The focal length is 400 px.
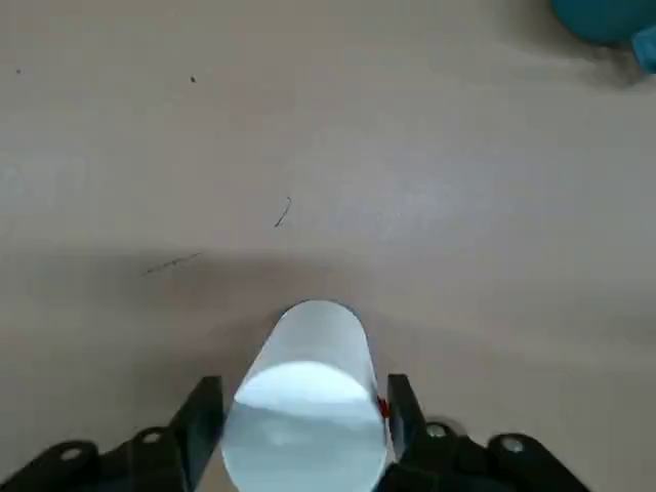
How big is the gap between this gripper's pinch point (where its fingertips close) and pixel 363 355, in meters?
0.025

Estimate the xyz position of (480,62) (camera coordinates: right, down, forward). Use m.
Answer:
(0.091, -0.112, 0.238)

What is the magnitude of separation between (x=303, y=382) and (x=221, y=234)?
0.137 metres

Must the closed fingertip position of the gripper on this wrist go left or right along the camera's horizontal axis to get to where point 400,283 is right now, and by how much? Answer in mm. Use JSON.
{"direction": "right", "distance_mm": 51}

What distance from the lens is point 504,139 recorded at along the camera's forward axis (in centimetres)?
23.9

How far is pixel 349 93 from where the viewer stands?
237 mm

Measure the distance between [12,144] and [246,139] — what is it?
0.138 metres

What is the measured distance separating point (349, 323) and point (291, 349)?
2.64 inches

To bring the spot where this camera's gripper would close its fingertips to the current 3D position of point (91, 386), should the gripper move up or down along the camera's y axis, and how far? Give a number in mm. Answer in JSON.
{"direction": "down", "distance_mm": 30}

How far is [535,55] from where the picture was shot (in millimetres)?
239

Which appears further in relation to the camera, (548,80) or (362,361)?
(548,80)

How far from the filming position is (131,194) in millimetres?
236

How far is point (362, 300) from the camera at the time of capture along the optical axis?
0.240 metres

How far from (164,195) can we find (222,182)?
0.117ft

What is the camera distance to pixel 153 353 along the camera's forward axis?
0.238m

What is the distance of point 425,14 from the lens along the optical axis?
0.237m

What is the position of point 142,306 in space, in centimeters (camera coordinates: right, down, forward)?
(-11.2, 3.6, 23.7)

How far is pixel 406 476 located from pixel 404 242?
169mm

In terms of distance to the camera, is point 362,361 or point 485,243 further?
point 485,243

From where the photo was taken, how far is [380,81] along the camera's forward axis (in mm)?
237

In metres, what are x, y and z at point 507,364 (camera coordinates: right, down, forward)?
(0.110, 0.072, 0.243)

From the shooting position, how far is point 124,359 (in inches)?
9.37

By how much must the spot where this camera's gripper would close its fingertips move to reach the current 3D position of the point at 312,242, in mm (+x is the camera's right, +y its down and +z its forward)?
(-2, -58, 83)

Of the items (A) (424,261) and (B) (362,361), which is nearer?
(B) (362,361)

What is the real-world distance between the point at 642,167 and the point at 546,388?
0.148 m
